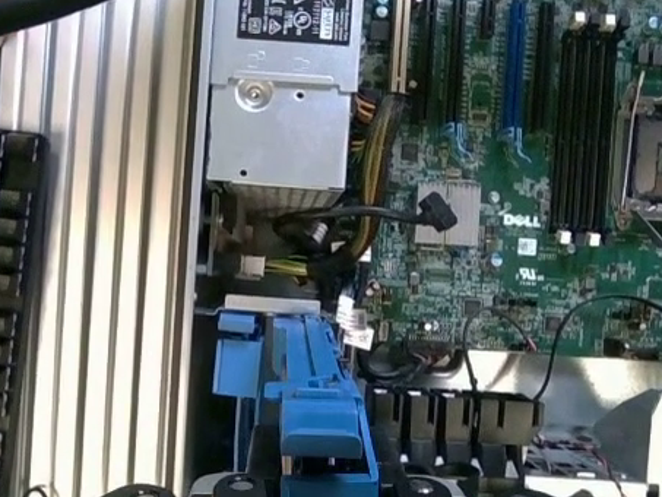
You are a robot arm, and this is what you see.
depth reading for the surface at (67, 206): 415 millimetres
the surface at (91, 355) observed depth: 411 millimetres
the surface at (91, 355) distance from the surface at (528, 344): 317 millimetres
the surface at (504, 174) z-depth: 426 millimetres
camera-to-surface at (170, 89) distance: 427 millimetres
estimated depth of the surface at (531, 354): 428 millimetres
